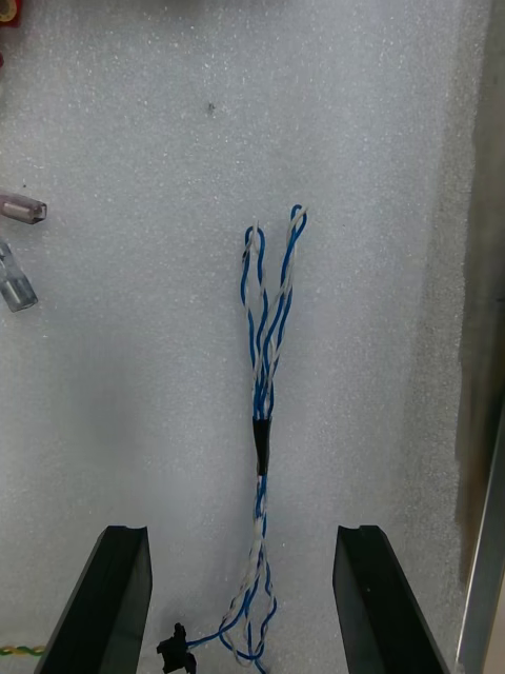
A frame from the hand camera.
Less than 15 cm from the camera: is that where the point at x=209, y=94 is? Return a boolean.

true

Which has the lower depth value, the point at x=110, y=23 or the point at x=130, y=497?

point at x=110, y=23

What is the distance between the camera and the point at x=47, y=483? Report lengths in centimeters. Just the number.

12.4

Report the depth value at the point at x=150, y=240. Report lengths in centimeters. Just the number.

11.2

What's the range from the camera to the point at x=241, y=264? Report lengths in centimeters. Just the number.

11.7

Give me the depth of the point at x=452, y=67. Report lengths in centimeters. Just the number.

11.3

